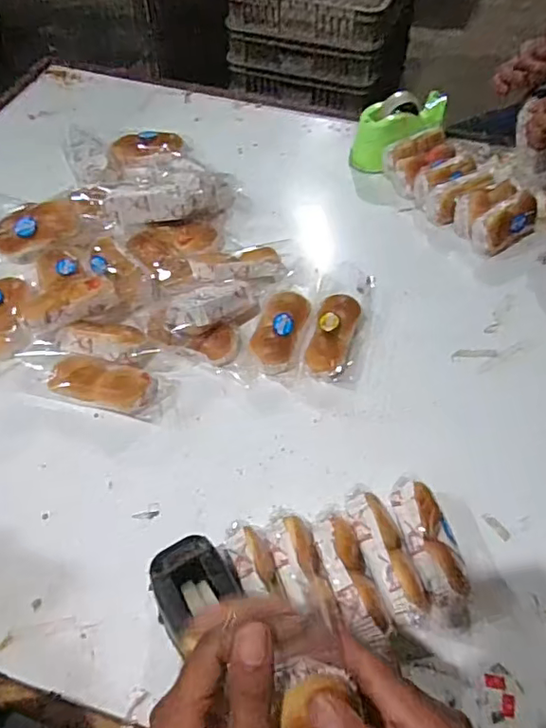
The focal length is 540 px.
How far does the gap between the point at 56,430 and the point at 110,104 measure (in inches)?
31.31

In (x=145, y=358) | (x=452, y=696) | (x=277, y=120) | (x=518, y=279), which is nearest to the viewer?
(x=452, y=696)

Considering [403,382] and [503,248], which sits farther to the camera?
[503,248]

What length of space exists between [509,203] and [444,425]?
43.0 centimetres

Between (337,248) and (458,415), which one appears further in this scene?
(337,248)

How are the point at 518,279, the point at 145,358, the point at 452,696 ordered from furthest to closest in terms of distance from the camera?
1. the point at 518,279
2. the point at 145,358
3. the point at 452,696

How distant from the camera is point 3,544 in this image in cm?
64.9

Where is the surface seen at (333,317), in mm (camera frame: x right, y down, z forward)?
(86, -67, 781)

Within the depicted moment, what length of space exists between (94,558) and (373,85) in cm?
127.4

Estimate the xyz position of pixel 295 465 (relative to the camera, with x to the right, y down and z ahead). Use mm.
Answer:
(29, 131, 702)

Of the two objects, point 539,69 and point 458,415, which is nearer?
point 458,415

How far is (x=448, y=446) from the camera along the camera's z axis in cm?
71.4

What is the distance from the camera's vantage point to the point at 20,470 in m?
0.704

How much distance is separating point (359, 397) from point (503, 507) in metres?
0.227

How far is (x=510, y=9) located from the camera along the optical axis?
173.3 centimetres

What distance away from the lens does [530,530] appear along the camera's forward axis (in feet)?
2.129

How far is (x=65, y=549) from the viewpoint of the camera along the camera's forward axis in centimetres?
64.1

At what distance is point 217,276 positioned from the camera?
0.827m

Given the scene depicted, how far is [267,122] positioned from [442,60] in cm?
108.1

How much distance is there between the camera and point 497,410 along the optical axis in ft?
2.416

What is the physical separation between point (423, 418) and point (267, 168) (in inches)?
24.86

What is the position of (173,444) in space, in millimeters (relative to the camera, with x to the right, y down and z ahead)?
(-131, 106, 718)

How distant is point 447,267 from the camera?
2.988 ft
